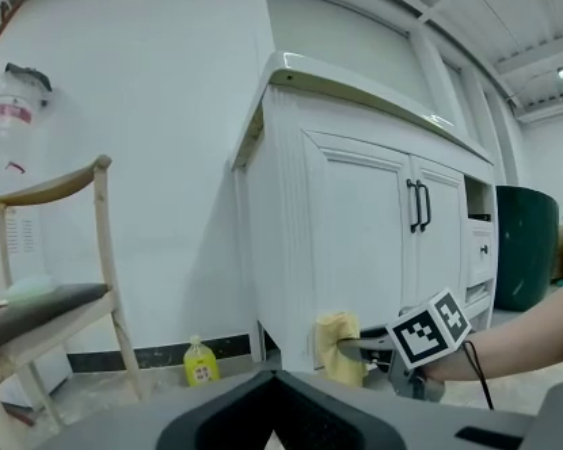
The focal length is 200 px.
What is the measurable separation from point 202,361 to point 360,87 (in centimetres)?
79.0

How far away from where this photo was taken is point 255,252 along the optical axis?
63.2 centimetres

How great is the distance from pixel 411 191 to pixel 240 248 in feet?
1.947

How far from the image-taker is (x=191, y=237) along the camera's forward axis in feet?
2.442

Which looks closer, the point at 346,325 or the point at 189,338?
the point at 346,325

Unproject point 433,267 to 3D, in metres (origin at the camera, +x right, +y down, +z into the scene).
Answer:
(0.403, 0.096, 0.469)

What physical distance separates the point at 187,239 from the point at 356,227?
61.2 centimetres

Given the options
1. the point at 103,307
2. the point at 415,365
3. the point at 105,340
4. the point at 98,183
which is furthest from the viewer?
the point at 105,340

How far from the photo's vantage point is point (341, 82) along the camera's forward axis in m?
0.366

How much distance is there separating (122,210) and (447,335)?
3.142ft

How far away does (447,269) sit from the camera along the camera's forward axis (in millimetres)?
492

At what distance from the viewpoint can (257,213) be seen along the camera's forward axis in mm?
573

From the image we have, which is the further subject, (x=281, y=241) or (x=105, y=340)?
(x=105, y=340)

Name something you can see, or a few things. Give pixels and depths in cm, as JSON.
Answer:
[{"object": "cabinet", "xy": [352, 246], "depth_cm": 38.3}, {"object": "cloth", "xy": [338, 343], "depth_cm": 31.3}]

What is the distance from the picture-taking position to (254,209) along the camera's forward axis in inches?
24.42

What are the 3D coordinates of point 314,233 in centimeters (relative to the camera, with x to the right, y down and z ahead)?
(5.6, 1.5, 35.3)

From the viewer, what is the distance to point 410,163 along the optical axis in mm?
463

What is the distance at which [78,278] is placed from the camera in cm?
57.9
